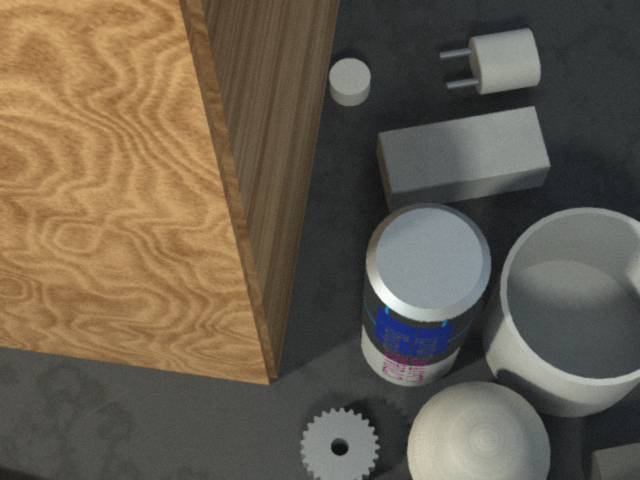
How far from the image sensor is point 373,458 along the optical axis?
23.43 inches

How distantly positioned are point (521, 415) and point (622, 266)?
110 millimetres

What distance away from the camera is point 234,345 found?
21.80 inches

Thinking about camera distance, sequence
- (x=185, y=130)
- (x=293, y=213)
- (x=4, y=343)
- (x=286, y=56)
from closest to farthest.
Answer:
(x=185, y=130), (x=286, y=56), (x=293, y=213), (x=4, y=343)

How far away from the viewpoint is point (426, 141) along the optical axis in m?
0.637

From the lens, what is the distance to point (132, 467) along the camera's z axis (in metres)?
0.611

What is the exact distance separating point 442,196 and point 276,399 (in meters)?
0.140

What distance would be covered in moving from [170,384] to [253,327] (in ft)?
0.408

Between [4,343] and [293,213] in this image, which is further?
[4,343]

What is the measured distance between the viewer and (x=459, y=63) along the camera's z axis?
0.685 meters

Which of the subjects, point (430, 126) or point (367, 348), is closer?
point (367, 348)

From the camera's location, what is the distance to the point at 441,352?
1.832ft

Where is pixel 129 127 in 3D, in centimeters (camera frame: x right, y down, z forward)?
(-5.3, -3.1, 33.2)

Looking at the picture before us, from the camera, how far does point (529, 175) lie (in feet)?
2.099

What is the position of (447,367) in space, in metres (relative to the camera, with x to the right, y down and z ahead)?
(0.064, 0.064, 0.605)

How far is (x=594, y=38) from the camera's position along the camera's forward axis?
2.263ft

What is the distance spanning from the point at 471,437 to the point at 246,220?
19.5 cm
